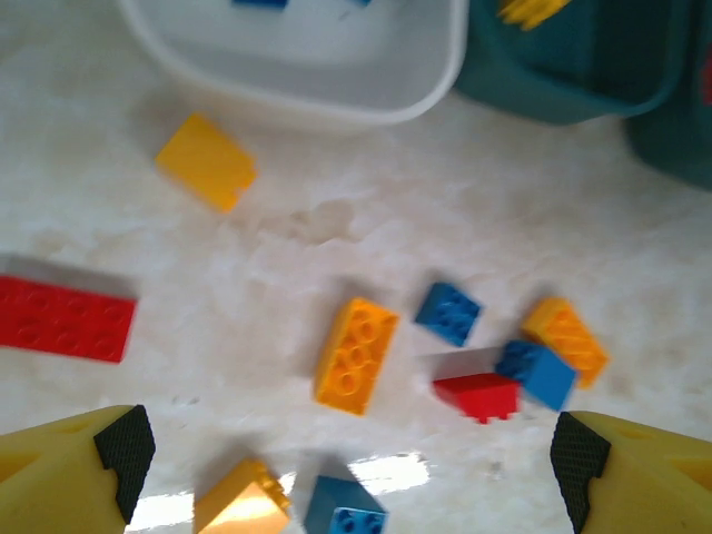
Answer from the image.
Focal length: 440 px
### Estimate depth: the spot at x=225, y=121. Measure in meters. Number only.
0.250

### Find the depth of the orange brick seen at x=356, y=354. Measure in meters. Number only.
0.258

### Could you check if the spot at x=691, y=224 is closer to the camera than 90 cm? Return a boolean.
true

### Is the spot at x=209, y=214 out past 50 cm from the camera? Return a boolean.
false

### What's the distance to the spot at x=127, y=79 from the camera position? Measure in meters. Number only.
0.233

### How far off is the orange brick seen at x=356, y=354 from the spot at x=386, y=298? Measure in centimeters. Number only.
4.5

